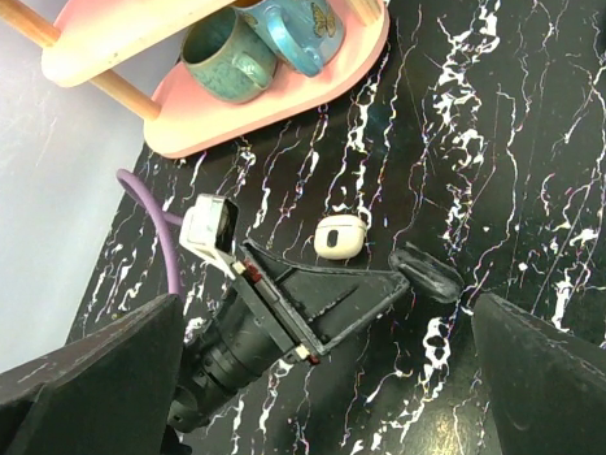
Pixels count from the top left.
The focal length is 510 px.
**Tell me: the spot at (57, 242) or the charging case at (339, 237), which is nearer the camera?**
the charging case at (339, 237)

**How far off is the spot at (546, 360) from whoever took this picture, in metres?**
about 0.095 metres

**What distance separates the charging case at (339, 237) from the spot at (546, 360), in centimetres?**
about 41.1 centimetres

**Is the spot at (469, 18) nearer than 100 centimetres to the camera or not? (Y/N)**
Y

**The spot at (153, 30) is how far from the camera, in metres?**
about 0.520 metres

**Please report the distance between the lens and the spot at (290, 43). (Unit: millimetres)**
about 520 millimetres

